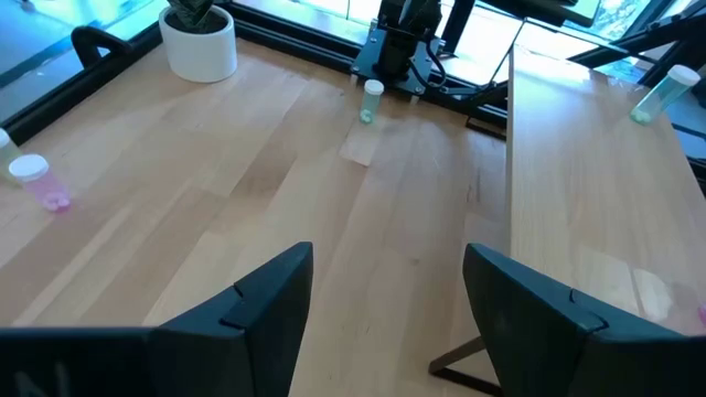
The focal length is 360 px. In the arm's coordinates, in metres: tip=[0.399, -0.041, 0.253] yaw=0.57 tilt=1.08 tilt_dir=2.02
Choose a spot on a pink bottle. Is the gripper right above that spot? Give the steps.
Pink bottle: pixel (28, 167)
Going straight down, the gripper lands: below the picture
Gap right in the picture ≈ -0.278 m
Gap up in the picture ≈ 0.179 m
Picture right, in the arm's axes = (cos(yaw), sin(yaw)) = (cos(0.57), sin(0.57)) = (0.842, 0.540)
Picture up, in the arm's axes = (-sin(yaw), cos(yaw)) = (-0.540, 0.842)
Move = gap right · picture right + gap up · picture up = -0.278 · (0.842, 0.540) + 0.179 · (-0.540, 0.842) = (-0.331, 0.001) m
Goal = tip + move = (0.399, -0.041) + (-0.331, 0.001) = (0.068, -0.040) m
Distance to move = √((-0.331)² + 0.001²) = 0.331 m
Lined up (within 0.02 m)? 0.331 ≥ 0.02, so no
